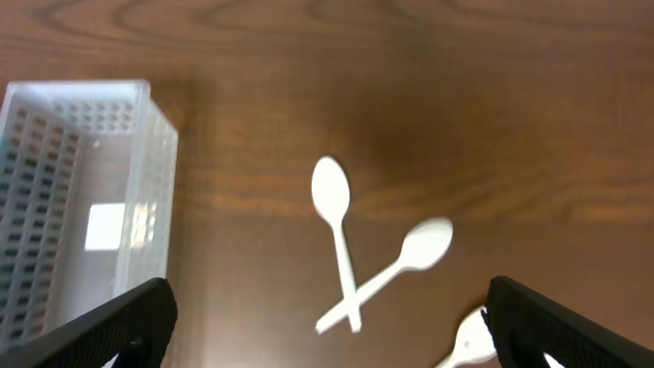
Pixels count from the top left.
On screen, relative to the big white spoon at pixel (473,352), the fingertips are higher.
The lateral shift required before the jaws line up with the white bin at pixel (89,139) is 0.26 m left.
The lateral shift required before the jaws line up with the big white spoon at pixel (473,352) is 0.14 m right.
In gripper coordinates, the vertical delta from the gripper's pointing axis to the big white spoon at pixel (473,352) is 0.21 m down.
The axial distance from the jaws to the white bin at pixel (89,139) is 0.27 m.
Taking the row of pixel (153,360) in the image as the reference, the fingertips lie above it.
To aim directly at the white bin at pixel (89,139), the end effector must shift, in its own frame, down.
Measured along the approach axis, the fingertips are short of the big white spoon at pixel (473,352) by 0.15 m.
